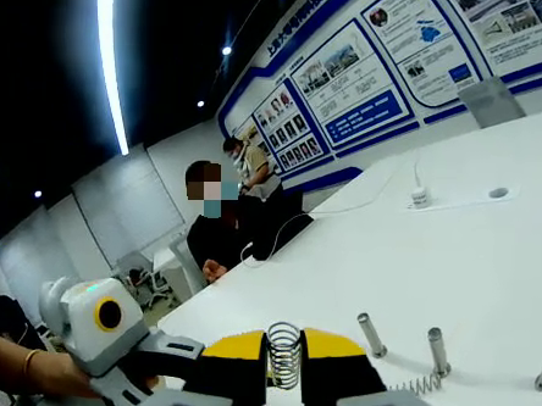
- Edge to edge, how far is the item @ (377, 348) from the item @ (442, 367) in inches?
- 2.6 in.
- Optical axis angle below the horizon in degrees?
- 6 degrees.
